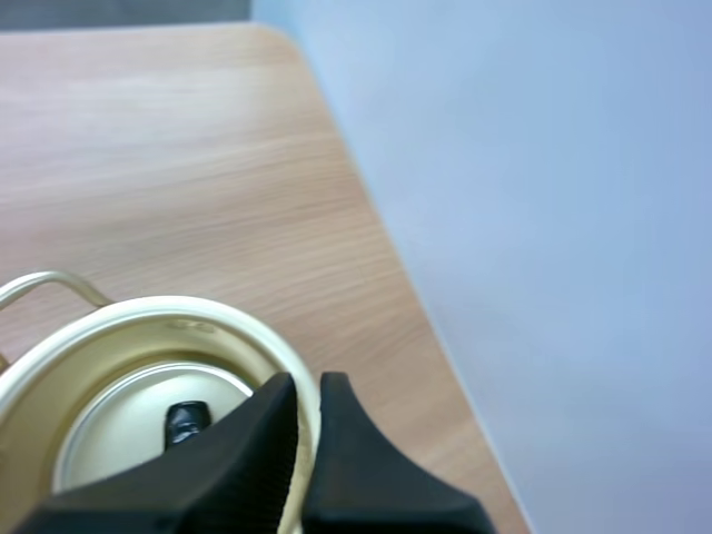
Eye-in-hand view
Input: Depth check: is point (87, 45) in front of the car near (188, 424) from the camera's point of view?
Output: No.
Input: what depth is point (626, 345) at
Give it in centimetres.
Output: Approximately 19.1 cm.
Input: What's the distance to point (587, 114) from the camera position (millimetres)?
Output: Approximately 177 mm.
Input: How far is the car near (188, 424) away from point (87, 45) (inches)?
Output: Approximately 12.9 in.
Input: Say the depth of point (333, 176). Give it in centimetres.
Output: Approximately 37.7 cm.
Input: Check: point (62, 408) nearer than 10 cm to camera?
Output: No.
